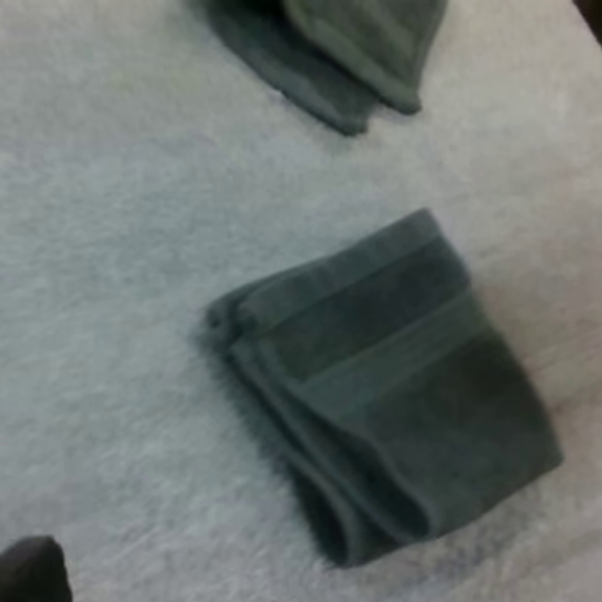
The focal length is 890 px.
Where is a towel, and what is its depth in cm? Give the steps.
Location: (372, 369)
Edge pixels: (315, 263), (459, 527)
Size in pixels = √((459 − 315)² + (527 − 263)²) = 301 px
Real size ≈ 14.3 cm
Depth = focal length × real size ÷ size in pixels = 890 × 14.3 ÷ 301 = 42.3 cm
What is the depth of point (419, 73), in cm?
57.1
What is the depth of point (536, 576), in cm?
42.6
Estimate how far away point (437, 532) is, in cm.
39.3
